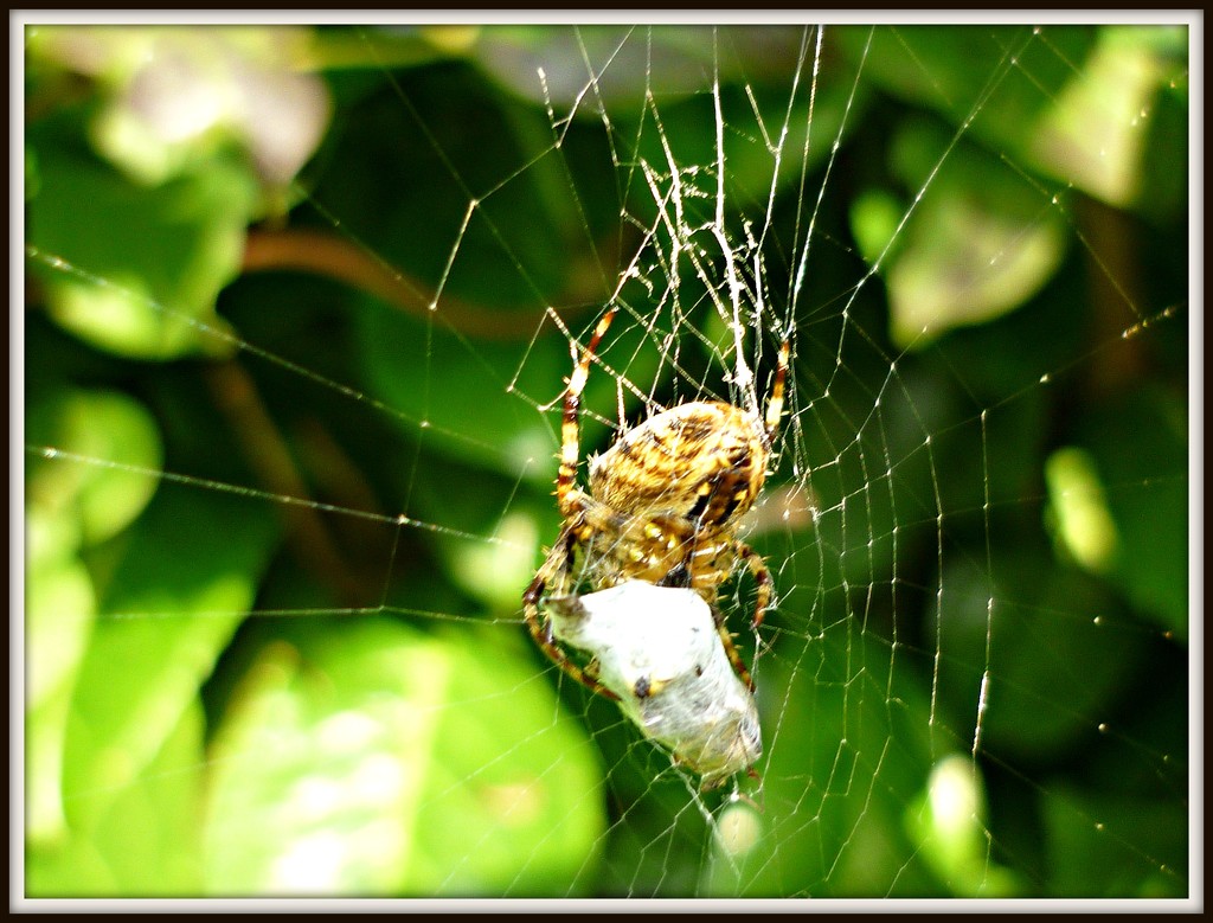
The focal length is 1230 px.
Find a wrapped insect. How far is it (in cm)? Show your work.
Location: (666, 672)
Edges: (594, 595), (751, 764)
Apparent size = sqrt((751 - 594)^2 + (764 - 595)^2) = 231 px
Actual size ≈ 1.4 cm
Depth = focal length * actual size / apparent size = 1230 * 1.4 / 231 = 7.5 cm
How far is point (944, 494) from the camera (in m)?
0.103
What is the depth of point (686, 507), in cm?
8.4
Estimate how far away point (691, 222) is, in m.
0.095
